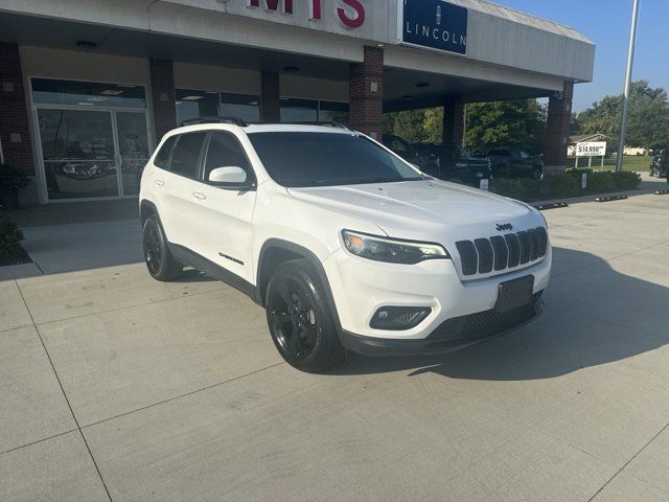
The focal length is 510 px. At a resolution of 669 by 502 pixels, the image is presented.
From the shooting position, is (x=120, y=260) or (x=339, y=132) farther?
(x=120, y=260)

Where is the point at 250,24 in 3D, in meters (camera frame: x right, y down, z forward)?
(-1.89, -5.07, 11.41)

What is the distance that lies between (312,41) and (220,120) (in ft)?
27.7

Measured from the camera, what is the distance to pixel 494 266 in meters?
3.35

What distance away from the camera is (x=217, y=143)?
191 inches

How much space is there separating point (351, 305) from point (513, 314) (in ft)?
3.97

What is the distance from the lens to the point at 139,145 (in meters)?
15.4

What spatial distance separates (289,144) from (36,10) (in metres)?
7.38

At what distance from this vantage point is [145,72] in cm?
1502

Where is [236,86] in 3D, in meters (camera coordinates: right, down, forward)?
(-3.33, -5.61, 17.36)

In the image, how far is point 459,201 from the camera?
3.84m

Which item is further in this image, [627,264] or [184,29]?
[184,29]

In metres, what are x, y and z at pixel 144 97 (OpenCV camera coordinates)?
(-5.67, -4.58, 15.22)

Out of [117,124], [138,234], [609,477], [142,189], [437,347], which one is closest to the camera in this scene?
[609,477]

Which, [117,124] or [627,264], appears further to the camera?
[117,124]

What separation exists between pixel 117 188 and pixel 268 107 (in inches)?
231

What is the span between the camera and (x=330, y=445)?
2.90 meters

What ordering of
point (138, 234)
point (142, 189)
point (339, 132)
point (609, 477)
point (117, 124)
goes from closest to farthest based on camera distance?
point (609, 477) → point (339, 132) → point (142, 189) → point (138, 234) → point (117, 124)

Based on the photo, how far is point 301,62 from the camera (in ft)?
50.2

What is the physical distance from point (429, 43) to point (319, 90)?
22.0 ft

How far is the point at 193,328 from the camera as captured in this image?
4617 millimetres

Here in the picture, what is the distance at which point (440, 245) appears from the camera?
10.3 ft

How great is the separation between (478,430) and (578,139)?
86409 millimetres
